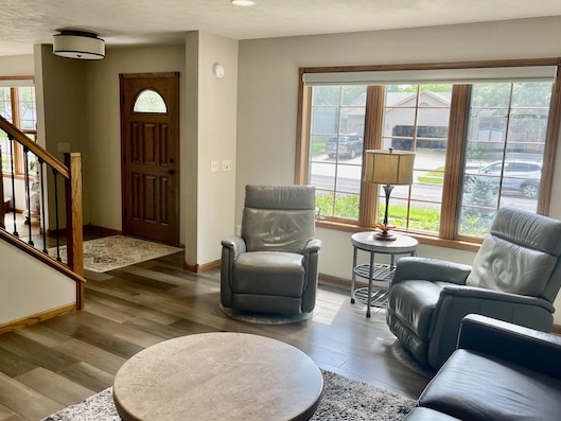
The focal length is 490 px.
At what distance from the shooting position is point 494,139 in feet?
13.2

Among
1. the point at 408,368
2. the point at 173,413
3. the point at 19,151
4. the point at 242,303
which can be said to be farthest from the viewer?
the point at 19,151

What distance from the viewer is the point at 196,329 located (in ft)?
12.1

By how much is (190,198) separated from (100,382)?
2.42 metres

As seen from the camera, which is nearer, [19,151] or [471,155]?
[471,155]

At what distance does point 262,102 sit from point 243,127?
352mm

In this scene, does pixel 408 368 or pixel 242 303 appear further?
pixel 242 303

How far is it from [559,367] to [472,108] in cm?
249

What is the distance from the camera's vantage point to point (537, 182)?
3891 millimetres

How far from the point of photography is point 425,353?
3051 mm

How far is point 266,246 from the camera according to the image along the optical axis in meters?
4.35

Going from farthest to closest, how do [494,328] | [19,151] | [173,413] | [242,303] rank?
[19,151] → [242,303] → [494,328] → [173,413]

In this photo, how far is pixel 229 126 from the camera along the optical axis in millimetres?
5214

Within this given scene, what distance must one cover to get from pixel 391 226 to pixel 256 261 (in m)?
1.18

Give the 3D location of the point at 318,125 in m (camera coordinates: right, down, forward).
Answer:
(0.38, -0.84, 4.91)

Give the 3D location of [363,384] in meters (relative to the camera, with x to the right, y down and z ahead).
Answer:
(0.49, 1.04, 2.92)

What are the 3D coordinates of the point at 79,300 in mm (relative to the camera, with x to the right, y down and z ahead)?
(-1627, 728, 3988)

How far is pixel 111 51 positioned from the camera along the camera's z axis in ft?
20.3

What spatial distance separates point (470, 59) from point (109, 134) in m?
4.48

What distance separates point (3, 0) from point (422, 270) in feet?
12.1

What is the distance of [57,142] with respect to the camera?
6216 millimetres

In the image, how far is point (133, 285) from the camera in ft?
15.2

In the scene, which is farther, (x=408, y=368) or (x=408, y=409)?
(x=408, y=368)
